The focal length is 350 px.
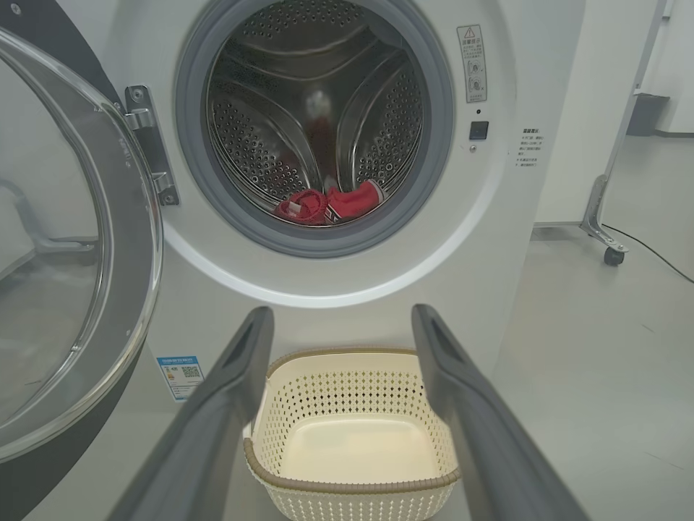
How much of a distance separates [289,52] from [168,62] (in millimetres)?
155

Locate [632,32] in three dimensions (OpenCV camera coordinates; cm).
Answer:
(76.3, -61.0, 93.8)

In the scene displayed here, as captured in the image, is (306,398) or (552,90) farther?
(306,398)

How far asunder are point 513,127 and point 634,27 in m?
0.883

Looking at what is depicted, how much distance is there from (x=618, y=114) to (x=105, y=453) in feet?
4.803

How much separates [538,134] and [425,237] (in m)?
0.186

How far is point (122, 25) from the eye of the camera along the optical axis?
0.363m

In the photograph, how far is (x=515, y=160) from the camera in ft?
1.470

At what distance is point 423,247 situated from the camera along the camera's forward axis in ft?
1.693

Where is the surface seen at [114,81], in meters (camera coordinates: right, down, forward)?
(-0.260, -0.201, 0.386)

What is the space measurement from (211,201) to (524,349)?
789 mm

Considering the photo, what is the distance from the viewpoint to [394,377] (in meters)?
0.571

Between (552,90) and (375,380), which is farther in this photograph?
(375,380)

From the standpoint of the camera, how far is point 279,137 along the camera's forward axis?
51.3 cm

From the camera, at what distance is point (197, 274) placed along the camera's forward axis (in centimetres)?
51.9

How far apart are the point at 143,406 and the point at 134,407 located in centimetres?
1.3

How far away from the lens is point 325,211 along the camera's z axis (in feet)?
1.681

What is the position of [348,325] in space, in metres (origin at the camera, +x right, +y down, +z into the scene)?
(0.002, 0.107, 0.567)

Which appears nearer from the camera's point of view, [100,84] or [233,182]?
[100,84]

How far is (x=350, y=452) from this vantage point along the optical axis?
540 millimetres

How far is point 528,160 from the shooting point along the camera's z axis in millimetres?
448
